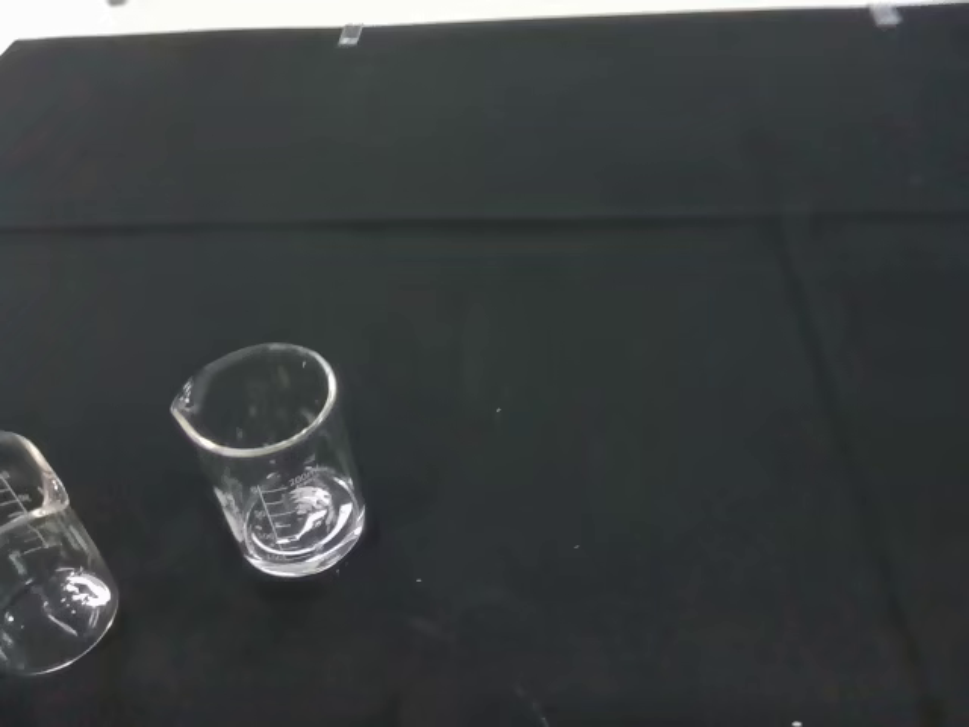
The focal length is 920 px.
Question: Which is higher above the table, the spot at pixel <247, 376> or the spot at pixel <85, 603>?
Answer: The spot at pixel <247, 376>

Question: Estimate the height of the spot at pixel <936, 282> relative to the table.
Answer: 0.0cm

